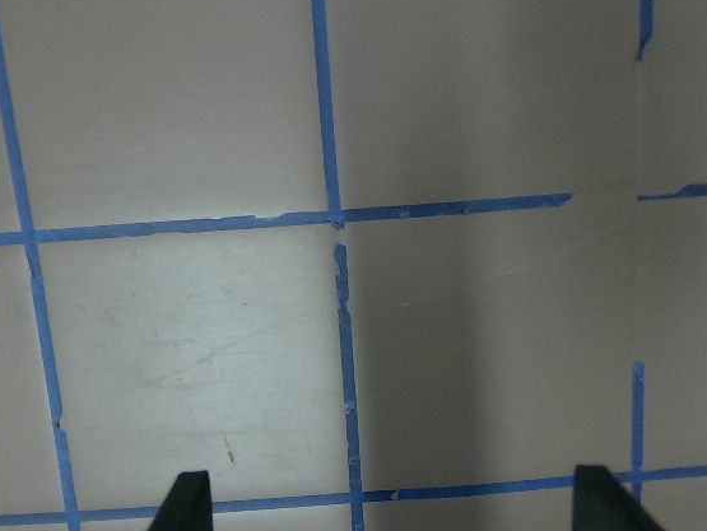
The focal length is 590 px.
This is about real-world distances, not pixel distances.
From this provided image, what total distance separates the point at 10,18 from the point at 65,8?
0.04 m

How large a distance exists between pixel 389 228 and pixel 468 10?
6.76 inches

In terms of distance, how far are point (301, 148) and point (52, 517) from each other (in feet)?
1.23

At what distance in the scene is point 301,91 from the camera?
17.54 inches

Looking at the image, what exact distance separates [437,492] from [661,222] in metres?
0.29

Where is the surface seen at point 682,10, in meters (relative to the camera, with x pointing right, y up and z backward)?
(0.247, 0.191, -0.447)

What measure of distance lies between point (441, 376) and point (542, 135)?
207 mm

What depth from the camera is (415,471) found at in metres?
0.50

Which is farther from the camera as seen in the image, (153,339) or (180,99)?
(153,339)

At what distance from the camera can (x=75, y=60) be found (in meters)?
0.43

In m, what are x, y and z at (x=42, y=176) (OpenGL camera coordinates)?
(-0.238, 0.068, -0.448)

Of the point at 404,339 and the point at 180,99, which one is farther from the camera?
the point at 404,339

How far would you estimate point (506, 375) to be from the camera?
1.607ft

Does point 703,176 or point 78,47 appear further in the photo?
point 703,176

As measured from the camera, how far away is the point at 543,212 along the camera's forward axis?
46.9cm

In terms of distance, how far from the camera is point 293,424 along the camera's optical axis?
490 mm

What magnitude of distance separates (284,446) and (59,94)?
12.90 inches

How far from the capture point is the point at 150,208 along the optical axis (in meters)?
0.46

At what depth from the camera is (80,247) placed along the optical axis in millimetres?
458

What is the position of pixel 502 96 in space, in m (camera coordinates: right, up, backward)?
(0.113, 0.129, -0.453)

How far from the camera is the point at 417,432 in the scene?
1.624 ft
